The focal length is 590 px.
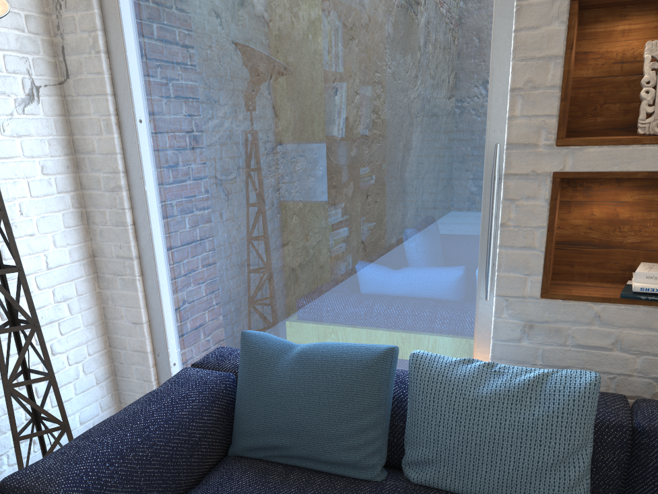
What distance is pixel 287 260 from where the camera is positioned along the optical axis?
2440 millimetres

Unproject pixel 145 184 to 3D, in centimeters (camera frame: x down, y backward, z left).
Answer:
(-26, -258, 77)

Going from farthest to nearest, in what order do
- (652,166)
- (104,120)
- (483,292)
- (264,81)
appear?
1. (104,120)
2. (264,81)
3. (483,292)
4. (652,166)

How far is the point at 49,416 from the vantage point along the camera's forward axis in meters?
1.96

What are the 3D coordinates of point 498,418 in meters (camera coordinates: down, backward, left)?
(0.45, -1.51, -0.45)

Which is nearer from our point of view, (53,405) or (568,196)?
(568,196)

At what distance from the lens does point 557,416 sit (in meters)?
1.46

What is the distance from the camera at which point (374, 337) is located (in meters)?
2.35

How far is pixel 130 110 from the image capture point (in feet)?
8.26

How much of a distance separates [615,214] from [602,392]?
55 centimetres

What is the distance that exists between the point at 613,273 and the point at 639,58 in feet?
2.00

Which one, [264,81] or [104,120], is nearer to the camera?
[264,81]

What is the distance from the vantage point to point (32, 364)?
94.2 inches

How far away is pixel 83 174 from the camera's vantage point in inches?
104

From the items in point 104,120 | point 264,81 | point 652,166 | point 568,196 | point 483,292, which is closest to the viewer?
point 652,166

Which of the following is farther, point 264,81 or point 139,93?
point 139,93

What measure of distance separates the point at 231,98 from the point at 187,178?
15.1 inches

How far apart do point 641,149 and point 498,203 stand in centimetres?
47

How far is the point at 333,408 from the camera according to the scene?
1.68m

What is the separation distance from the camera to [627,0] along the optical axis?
66.5 inches

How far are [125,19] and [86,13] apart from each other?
146 mm

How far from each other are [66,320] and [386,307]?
55.4 inches

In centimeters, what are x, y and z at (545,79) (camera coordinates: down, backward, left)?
(-45, -171, -59)
